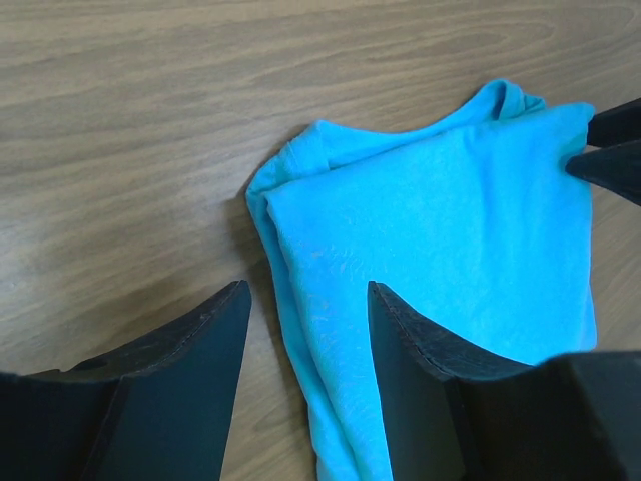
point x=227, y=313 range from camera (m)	0.11
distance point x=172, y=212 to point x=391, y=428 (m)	0.13
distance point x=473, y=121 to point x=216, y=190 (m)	0.18
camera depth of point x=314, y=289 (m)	0.19
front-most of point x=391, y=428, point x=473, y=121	point x=391, y=428
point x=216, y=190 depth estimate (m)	0.18
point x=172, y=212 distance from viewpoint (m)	0.18
